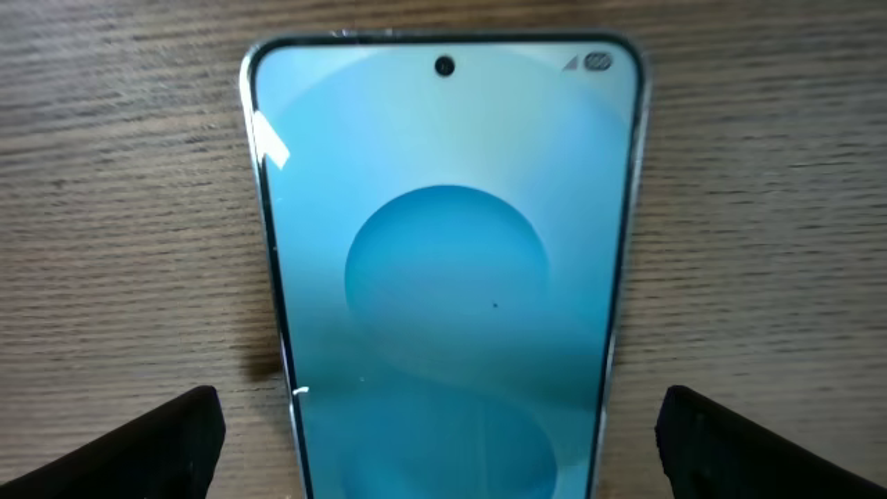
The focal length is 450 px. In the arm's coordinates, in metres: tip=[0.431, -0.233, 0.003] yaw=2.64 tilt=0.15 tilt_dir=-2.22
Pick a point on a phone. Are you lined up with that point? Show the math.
Phone: pixel (445, 144)
Spot straight below the gripper: (439, 397)
Error right in the image ≈ 0.001 m
Error up in the image ≈ 0.055 m
Image right, in the arm's axes = (cos(yaw), sin(yaw)) = (cos(2.64), sin(2.64)) = (-0.877, 0.481)
Image up, in the arm's axes = (-sin(yaw), cos(yaw)) = (-0.481, -0.877)
Move = error right × image right + error up × image up = 0.001 × (-0.877, 0.481) + 0.055 × (-0.481, -0.877) = (-0.027, -0.048) m
Goal = tip + move = (0.431, -0.233) + (-0.027, -0.048) = (0.404, -0.281) m
Distance to move = √((-0.027)² + (-0.048)²) = 0.055 m
Lined up (within 0.02 m)? 0.055 ≥ 0.02, so no
